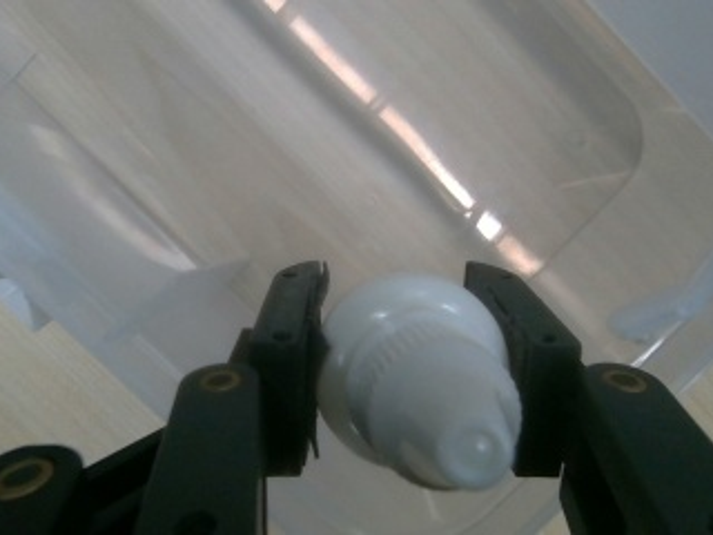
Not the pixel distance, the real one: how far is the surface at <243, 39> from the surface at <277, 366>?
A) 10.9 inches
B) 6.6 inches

B

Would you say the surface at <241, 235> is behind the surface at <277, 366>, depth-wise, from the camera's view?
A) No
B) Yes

B

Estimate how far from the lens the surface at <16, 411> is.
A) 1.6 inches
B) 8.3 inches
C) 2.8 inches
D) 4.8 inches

B

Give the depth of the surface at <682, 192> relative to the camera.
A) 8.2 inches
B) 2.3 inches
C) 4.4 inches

A

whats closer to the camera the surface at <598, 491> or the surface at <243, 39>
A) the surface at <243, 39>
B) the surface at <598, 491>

B

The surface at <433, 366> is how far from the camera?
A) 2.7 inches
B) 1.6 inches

A

